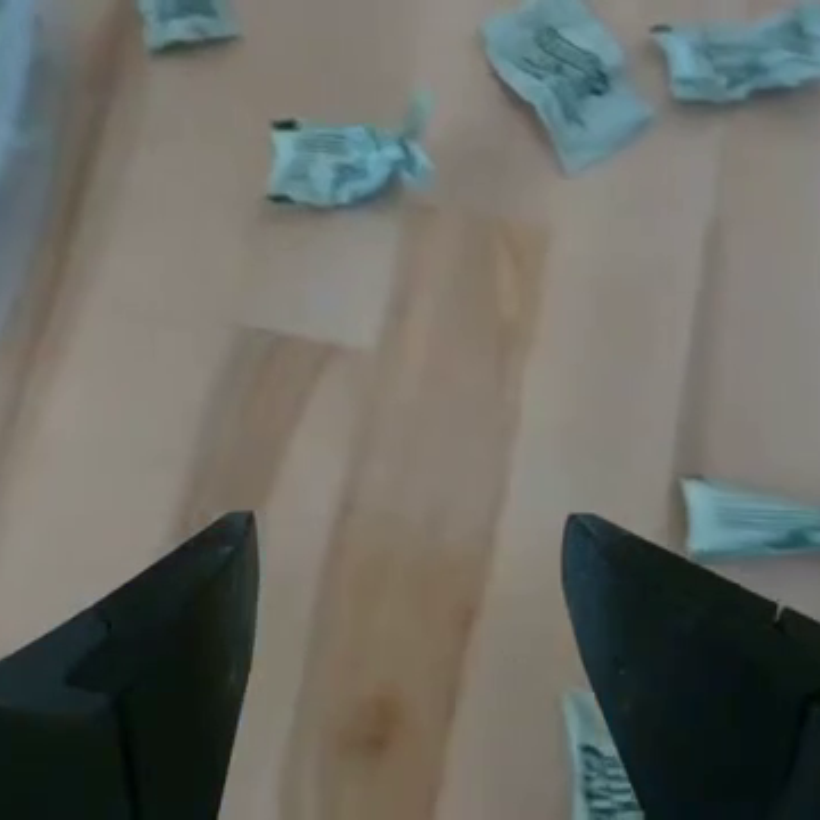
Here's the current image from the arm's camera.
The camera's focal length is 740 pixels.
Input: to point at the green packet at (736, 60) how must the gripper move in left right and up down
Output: Right 4.2 in / up 3.2 in.
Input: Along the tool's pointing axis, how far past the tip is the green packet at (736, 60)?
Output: 5.7 in.
